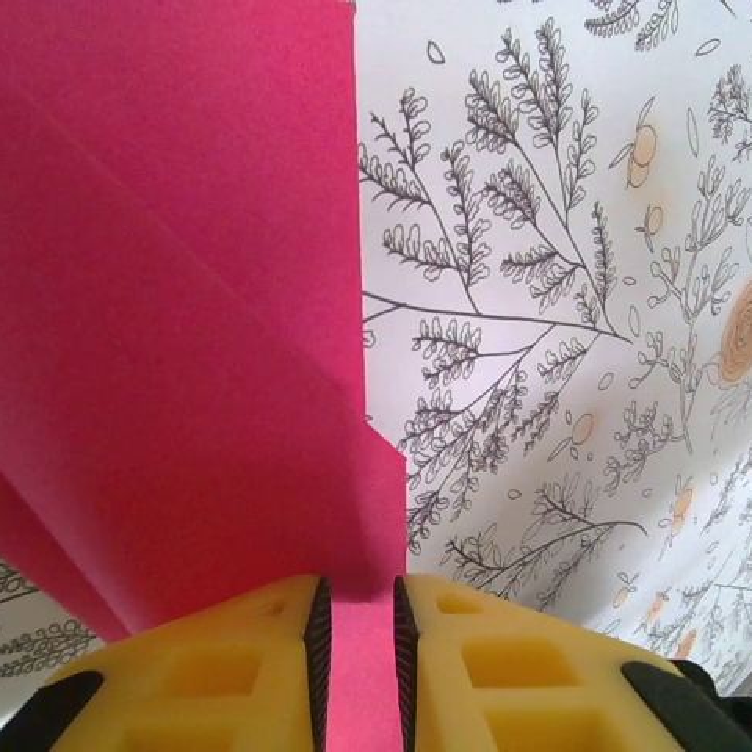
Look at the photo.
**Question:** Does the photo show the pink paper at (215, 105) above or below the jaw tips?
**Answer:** above

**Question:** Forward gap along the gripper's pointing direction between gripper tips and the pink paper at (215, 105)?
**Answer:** 0.006 m

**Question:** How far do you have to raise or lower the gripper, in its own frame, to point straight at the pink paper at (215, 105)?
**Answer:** up: 0.069 m

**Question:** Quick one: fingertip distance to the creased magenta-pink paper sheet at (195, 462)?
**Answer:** 0.036 m

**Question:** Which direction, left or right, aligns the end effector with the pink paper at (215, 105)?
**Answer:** left

